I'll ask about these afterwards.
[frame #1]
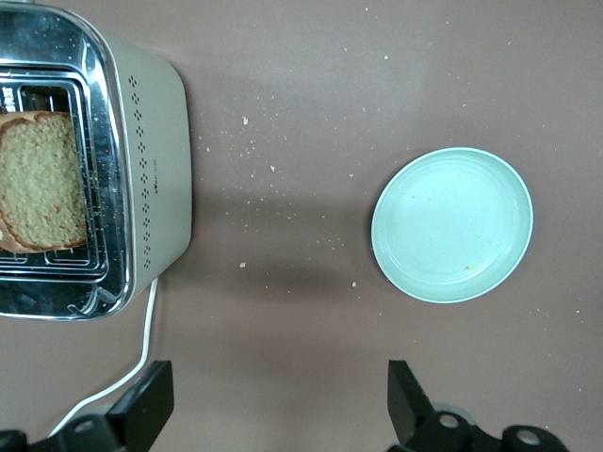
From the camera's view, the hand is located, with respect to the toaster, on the right.
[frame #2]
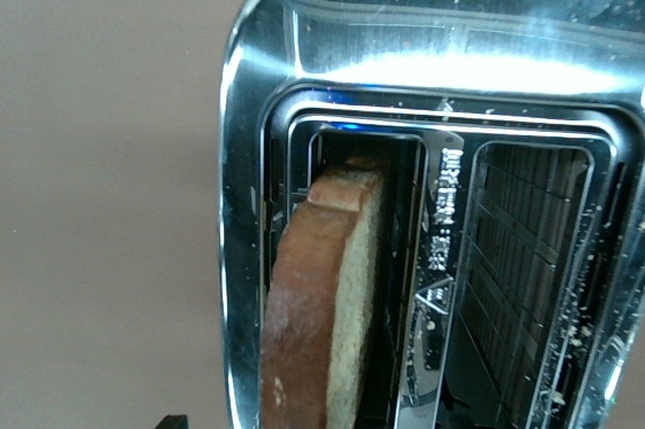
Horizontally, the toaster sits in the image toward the right.
